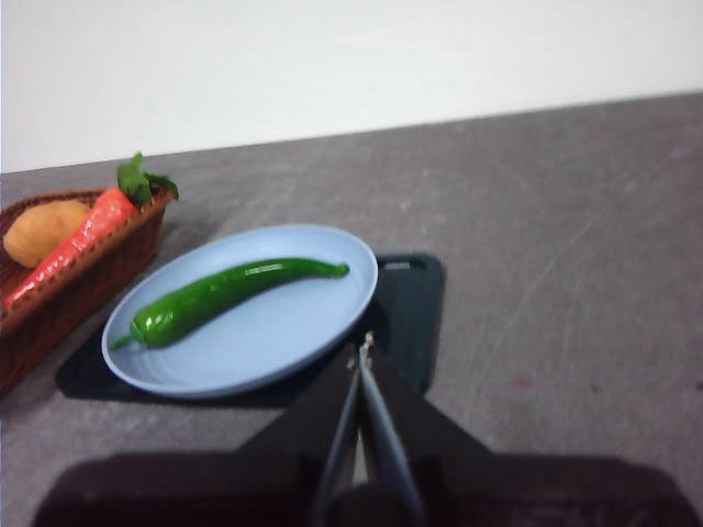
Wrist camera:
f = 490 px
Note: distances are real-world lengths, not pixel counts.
Between the spot at 337,68 and the spot at 481,401, the distance is 0.554 m.
In the comparison between the spot at 666,150 and the spot at 337,68, the closer to the camera is the spot at 666,150.
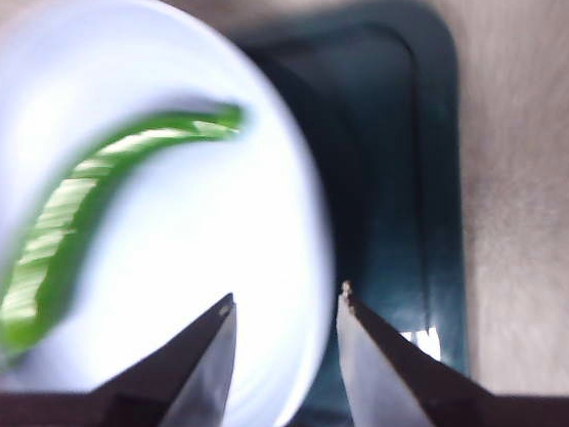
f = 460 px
Between the spot at 369,150 and the spot at 564,6, the distance is 0.072 m.
In the comparison between the spot at 248,352 and the spot at 369,150, the closer to the camera is the spot at 369,150.
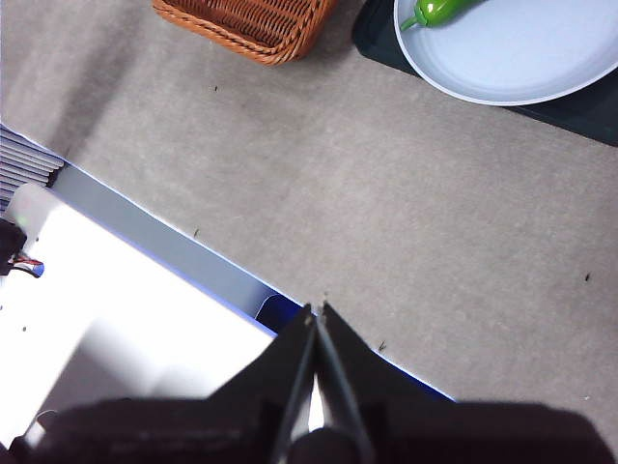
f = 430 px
Between the spot at 66,321 and the spot at 411,205, the distance is 0.397 m.
In the comparison between the spot at 413,108 and the spot at 87,357, the closer to the camera is the spot at 413,108.
